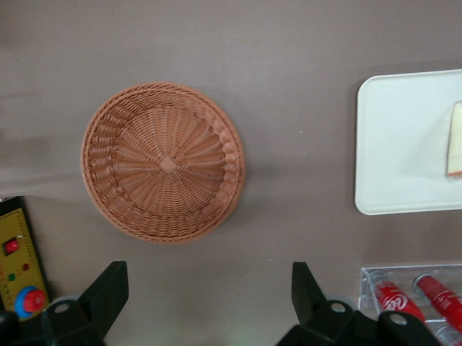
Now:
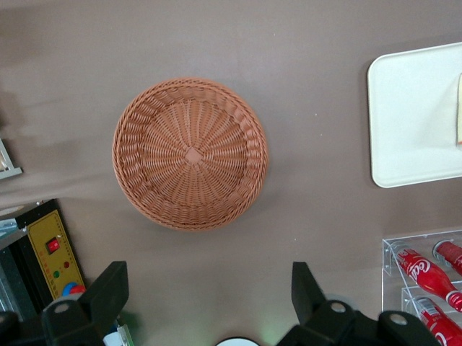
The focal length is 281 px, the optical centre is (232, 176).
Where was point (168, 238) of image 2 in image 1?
[137, 247]
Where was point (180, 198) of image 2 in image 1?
[151, 207]
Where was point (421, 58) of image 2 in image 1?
[415, 83]
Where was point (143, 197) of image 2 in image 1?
[111, 203]
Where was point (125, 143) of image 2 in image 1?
[95, 145]
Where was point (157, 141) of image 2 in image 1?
[131, 146]
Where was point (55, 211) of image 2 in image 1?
[19, 210]
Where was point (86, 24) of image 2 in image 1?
[65, 16]
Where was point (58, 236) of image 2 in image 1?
[19, 237]
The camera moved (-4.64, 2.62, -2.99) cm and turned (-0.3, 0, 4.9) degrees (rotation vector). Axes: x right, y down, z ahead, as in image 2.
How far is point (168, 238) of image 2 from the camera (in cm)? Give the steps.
Match in image 1: (137, 247)
Lens distortion: small
With the camera's turn undone = (137, 247) rotated by (0.3, 0, -4.9) degrees = (143, 253)
Shift in x = 143 - 168 = -25 px
Pixels from centre = 143 - 232 = -89 px
Depth = (focal length * move right - pixels from centre * move ahead) / shift = (281 * (-4.64) - (-89) * (-2.99)) / (-25) = (-1303.84 - 266.11) / (-25) = -1569.95 / (-25) = 62.8 cm
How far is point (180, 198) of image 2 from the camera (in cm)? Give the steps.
Match in image 1: (151, 207)
Lens distortion: small
With the camera's turn undone = (151, 207) rotated by (0.3, 0, -4.9) degrees = (154, 212)
Shift in x = 154 - 180 = -26 px
Pixels from centre = 154 - 232 = -78 px
Depth = (focal length * move right - pixels from centre * move ahead) / shift = (281 * (-4.64) - (-78) * (-2.99)) / (-26) = (-1303.84 - 233.22) / (-26) = -1537.06 / (-26) = 59.1 cm
